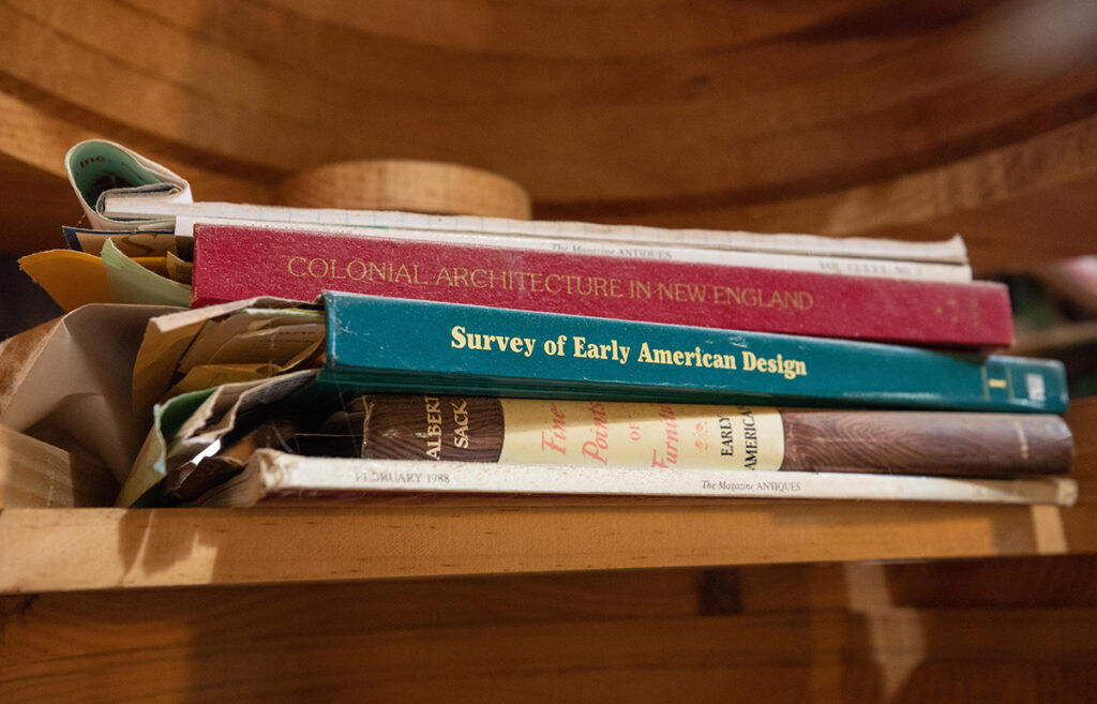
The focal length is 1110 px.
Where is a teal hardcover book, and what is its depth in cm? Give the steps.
Pixel: (655, 363)
Endpoints: (331, 341), (1061, 390)
Span in the image = sqrt((1061 - 331)**2 + (390 - 341)**2) = 732 px
Actual span ~ 25.3 cm
Distance = focal length * actual span / span in the image = 1110 * 25.3 / 732 = 38.4 cm
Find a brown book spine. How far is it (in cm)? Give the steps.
Pixel: (714, 438)
Endpoints: (351, 422), (1069, 444)
Span in the image = sqrt((1069 - 351)**2 + (444 - 422)**2) = 718 px
Actual span ~ 25.7 cm
Distance = focal length * actual span / span in the image = 1110 * 25.7 / 718 = 39.7 cm
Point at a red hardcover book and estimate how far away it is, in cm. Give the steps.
Pixel: (598, 285)
Endpoints: (197, 252), (1009, 318)
Span in the image = sqrt((1009 - 197)**2 + (318 - 252)**2) = 815 px
Actual span ~ 29.6 cm
Distance = focal length * actual span / span in the image = 1110 * 29.6 / 815 = 40.3 cm
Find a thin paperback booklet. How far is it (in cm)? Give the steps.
Pixel: (598, 482)
Endpoints: (203, 496), (1071, 489)
Span in the image = sqrt((1071 - 203)**2 + (496 - 489)**2) = 868 px
Actual span ~ 28.4 cm
Distance = focal length * actual span / span in the image = 1110 * 28.4 / 868 = 36.3 cm
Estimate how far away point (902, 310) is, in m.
0.445
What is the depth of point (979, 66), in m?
0.535
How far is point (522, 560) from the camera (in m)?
0.367
